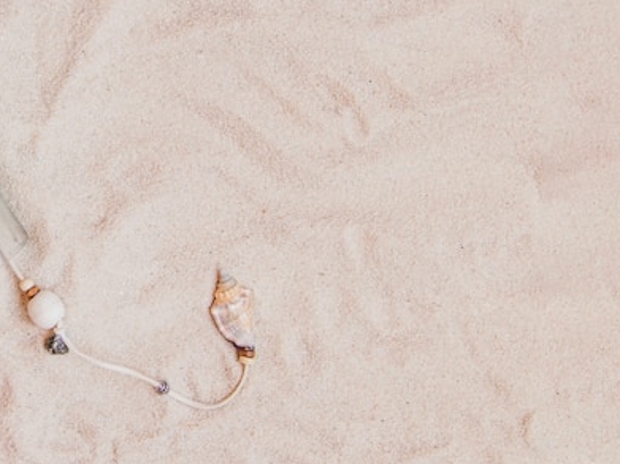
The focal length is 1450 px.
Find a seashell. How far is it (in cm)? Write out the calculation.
Location: (233, 312)
Opposite edges: (222, 271), (244, 350)
Apparent span = sqrt((244 - 222)^2 + (350 - 271)^2) = 82 px
Physical span: about 3.8 cm
Depth = focal length * physical span / apparent span = 1450 * 3.8 / 82 = 67.2 cm
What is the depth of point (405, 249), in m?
0.679
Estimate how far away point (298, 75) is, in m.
0.676
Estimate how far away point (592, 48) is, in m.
0.685
